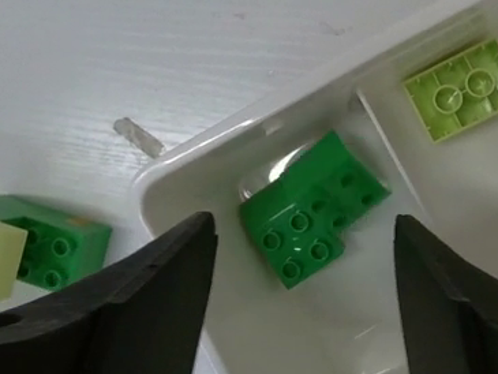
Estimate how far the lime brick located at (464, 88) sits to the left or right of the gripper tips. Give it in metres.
0.069m to the right.

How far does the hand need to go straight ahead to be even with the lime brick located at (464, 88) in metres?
0.097m.

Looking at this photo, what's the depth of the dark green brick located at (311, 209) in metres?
0.247m.

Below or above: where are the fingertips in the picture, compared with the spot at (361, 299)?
Above.

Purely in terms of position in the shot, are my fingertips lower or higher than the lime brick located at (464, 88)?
Lower.

